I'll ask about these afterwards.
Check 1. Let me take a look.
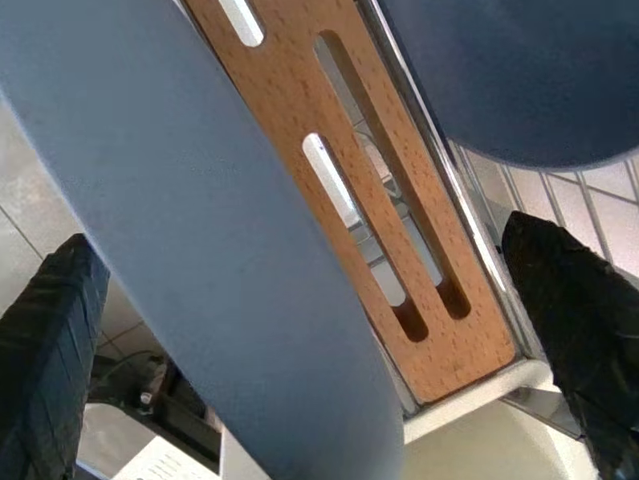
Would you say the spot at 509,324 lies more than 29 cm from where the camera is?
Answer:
No
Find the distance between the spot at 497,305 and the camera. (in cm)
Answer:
Approx. 19.6 cm
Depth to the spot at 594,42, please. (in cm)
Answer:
Approx. 16.9 cm
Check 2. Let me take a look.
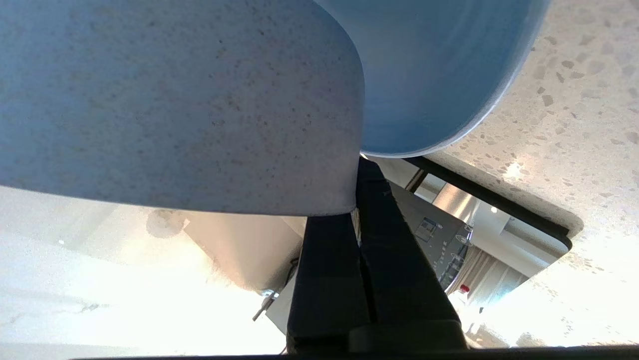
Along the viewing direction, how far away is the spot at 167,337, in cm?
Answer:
Approx. 79.0 cm
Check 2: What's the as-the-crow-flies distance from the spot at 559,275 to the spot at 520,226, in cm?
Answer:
Approx. 6.2 cm
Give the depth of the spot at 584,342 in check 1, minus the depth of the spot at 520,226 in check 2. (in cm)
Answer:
-4.9 cm
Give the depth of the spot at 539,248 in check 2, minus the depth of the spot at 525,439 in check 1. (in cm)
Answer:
-7.9 cm
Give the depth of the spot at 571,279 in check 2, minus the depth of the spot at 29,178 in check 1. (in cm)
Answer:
-49.2 cm
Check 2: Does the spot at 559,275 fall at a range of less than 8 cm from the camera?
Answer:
No
